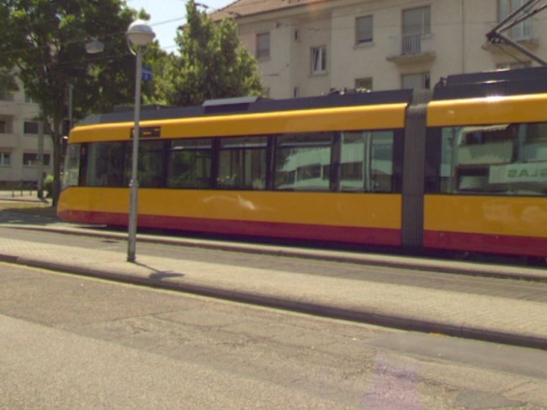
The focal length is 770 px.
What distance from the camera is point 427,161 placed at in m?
14.6

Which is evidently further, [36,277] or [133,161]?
[133,161]

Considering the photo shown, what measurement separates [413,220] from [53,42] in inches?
940

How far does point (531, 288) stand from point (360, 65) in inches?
1030

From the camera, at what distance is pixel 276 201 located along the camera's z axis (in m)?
16.8

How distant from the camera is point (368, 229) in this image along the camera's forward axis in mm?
15236

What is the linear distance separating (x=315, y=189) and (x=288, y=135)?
1.40m

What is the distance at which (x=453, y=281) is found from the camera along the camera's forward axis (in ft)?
37.9

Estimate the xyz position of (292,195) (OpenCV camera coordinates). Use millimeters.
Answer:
(418, -222, 16514)

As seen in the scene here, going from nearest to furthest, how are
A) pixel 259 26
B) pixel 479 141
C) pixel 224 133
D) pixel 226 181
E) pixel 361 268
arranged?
pixel 361 268, pixel 479 141, pixel 224 133, pixel 226 181, pixel 259 26

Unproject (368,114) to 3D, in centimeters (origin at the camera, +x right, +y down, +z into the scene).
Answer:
(190, -176, 1531)

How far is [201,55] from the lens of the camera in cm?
2556

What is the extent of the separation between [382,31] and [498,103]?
73.6 ft

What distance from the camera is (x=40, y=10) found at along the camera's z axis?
29.7 m

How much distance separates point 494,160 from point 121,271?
8.85 m

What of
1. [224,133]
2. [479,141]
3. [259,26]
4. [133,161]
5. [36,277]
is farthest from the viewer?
[259,26]

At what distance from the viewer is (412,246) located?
48.2 ft

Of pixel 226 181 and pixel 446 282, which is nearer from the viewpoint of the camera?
pixel 446 282

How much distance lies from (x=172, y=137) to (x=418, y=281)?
949 cm

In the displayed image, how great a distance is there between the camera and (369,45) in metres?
35.4

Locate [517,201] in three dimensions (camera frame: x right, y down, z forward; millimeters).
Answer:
(4173, -56, 13184)

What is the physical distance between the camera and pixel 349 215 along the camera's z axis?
1548cm

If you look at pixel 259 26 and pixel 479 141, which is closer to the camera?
pixel 479 141
